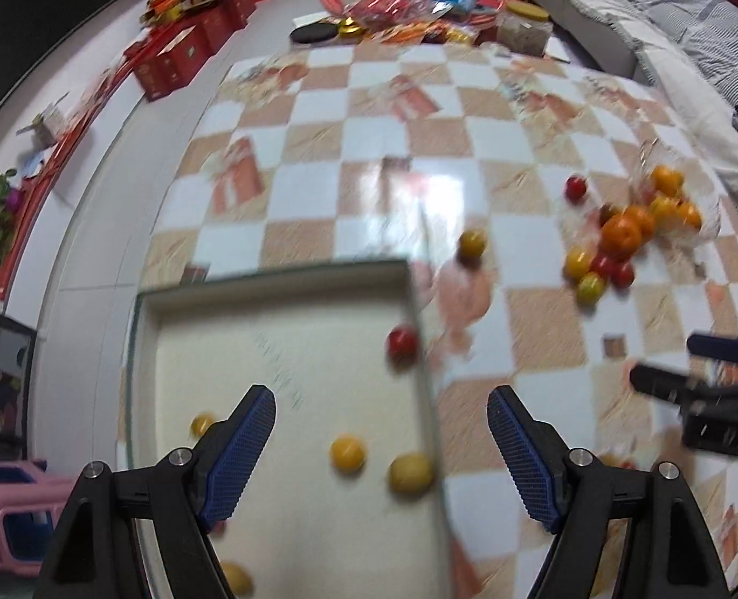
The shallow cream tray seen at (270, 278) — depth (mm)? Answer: 216 millimeters
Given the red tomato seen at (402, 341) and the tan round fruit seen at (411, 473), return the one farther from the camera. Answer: The red tomato
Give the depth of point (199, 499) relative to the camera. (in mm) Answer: 63 millimeters
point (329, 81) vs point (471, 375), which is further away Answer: Point (329, 81)
